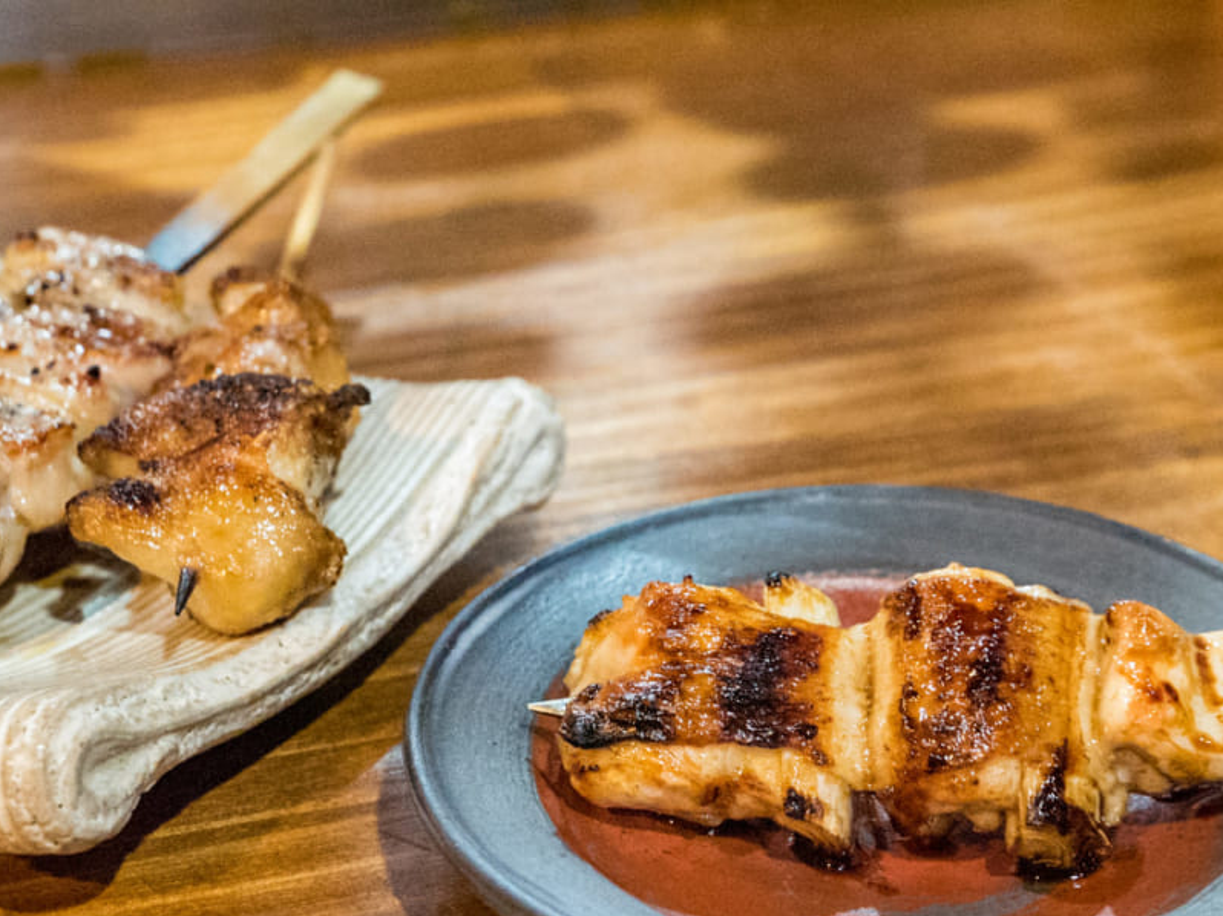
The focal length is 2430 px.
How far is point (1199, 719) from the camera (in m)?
0.335
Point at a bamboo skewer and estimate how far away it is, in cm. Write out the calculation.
Pixel: (255, 192)
Edge pixels: (175, 610), (339, 69)
Size in pixels = √((339 - 175)² + (610 - 69)²) = 565 px
True size ≈ 12.9 cm
Distance = focal length × true size / size in pixels = 2430 × 12.9 / 565 = 55.5 cm
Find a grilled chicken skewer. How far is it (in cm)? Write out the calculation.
Pixel: (233, 461)
Edge pixels: (183, 608), (290, 282)
Size in pixels = √((290 - 183)² + (608 - 282)²) = 343 px
True size ≈ 5.8 cm
Distance = focal length × true size / size in pixels = 2430 × 5.8 / 343 = 41.1 cm
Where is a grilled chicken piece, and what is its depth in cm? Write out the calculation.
Pixel: (718, 714)
Edge pixels: (567, 676), (862, 748)
Size in pixels = √((862 - 567)² + (748 - 676)²) = 304 px
True size ≈ 4.3 cm
Distance = focal length × true size / size in pixels = 2430 × 4.3 / 304 = 34.4 cm
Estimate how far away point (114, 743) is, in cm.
35.9
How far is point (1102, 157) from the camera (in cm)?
66.1
